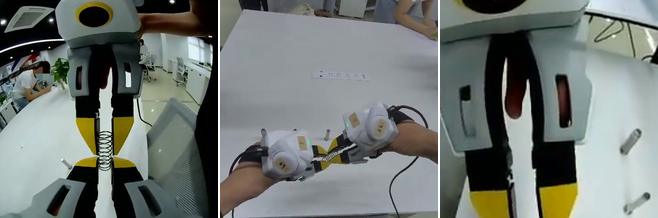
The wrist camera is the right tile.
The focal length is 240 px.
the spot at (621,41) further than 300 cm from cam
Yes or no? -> No
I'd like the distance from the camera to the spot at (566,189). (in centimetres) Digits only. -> 11.8
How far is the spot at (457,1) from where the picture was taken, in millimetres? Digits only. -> 73
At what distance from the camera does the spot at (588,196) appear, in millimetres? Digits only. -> 320
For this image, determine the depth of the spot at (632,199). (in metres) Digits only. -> 0.326
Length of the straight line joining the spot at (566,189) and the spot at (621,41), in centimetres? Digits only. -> 221.9
